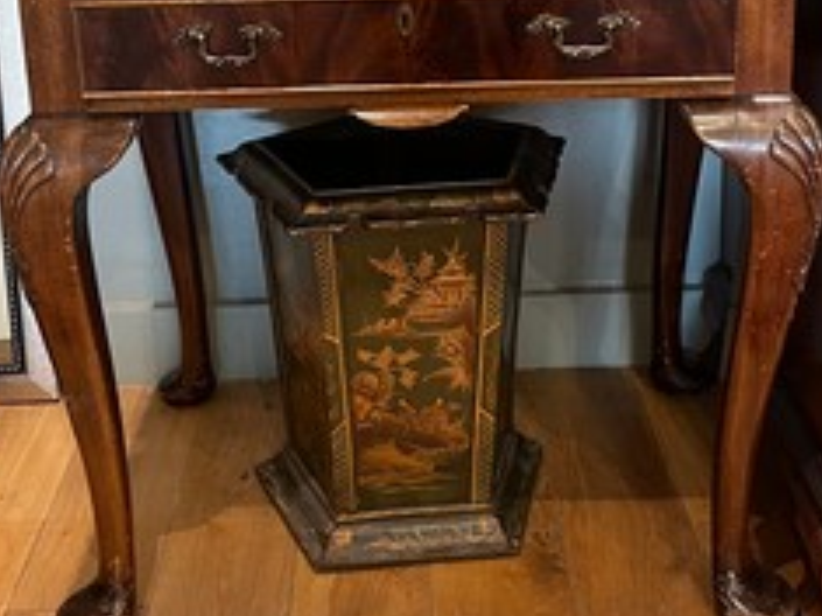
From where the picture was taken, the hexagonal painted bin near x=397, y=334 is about 1.42 m away.
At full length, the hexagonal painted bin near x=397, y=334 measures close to 0.37 m.
